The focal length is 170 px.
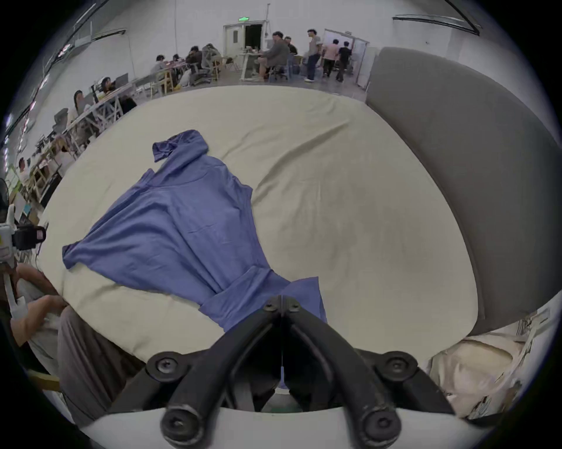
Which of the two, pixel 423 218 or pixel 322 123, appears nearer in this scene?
pixel 423 218

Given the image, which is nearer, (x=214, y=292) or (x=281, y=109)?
(x=214, y=292)

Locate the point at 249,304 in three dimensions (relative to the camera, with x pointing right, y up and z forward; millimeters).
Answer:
(-43, -110, 211)

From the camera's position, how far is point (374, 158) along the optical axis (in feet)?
1.491

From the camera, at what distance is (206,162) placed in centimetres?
36.3

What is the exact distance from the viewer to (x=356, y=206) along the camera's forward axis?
0.336 meters

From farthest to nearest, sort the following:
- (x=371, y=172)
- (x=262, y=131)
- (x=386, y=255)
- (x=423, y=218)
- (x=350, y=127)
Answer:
(x=350, y=127), (x=262, y=131), (x=371, y=172), (x=423, y=218), (x=386, y=255)

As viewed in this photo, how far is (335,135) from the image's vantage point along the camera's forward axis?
50.9 cm

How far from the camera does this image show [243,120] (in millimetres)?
532

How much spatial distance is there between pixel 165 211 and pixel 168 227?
47 millimetres

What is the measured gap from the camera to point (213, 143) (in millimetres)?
433

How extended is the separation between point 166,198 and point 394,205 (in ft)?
1.749

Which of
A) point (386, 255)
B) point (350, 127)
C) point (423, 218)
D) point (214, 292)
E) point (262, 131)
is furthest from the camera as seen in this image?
point (350, 127)

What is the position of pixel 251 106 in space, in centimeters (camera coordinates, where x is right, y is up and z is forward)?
(-13.2, 53.7, 62.6)

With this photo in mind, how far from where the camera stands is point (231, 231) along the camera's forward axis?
0.898ft

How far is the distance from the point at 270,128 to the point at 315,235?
1.354 feet

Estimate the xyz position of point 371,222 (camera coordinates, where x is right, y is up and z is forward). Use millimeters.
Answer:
(190, 6, 316)

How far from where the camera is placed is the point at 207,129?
1.595 feet

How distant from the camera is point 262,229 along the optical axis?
0.948ft

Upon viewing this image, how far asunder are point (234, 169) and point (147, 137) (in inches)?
20.12

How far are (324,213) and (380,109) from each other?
0.979 m

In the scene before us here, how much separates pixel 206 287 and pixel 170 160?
344mm
